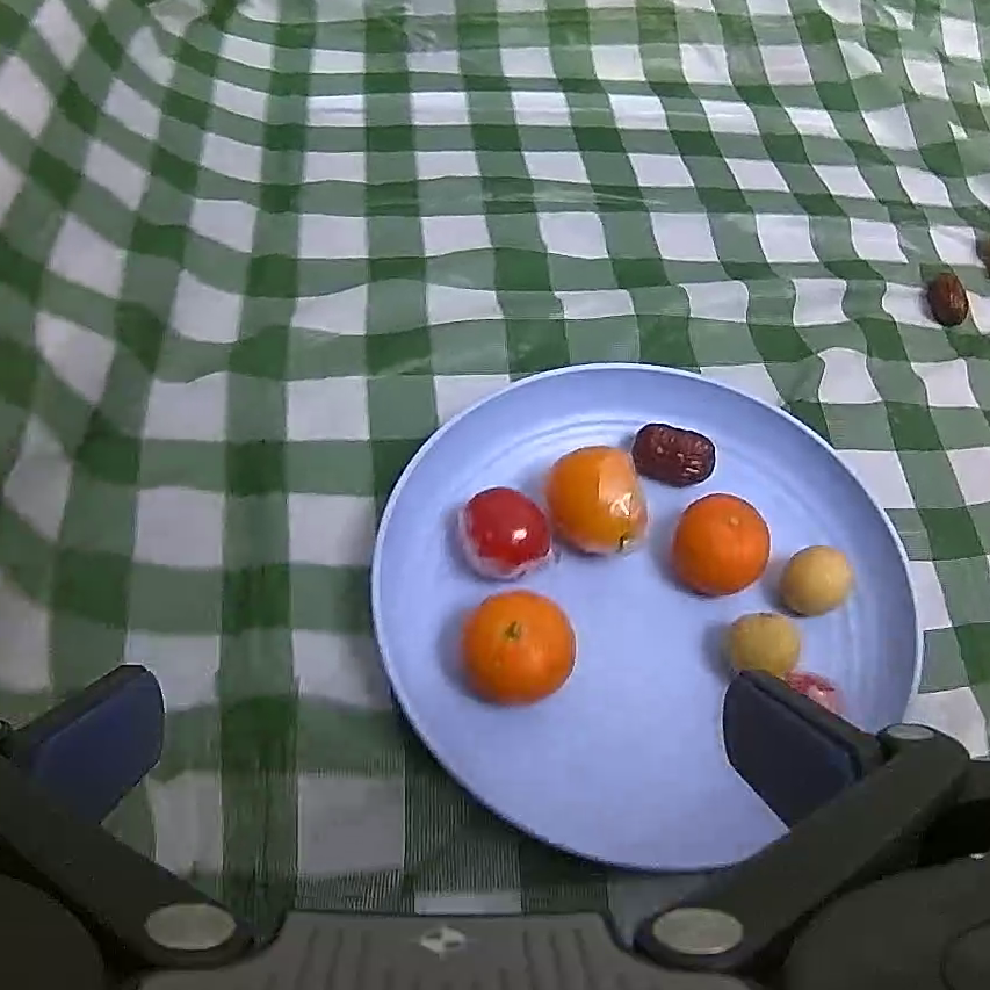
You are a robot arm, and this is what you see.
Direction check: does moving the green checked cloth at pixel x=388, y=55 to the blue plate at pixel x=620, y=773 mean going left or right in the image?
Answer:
right
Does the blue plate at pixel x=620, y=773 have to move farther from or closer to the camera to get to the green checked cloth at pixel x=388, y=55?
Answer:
farther
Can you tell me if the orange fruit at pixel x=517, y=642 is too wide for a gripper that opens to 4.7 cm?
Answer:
no
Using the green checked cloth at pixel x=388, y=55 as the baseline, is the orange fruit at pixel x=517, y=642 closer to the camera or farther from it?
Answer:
closer
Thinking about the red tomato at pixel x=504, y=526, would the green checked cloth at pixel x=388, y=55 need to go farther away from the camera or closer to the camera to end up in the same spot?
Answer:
closer
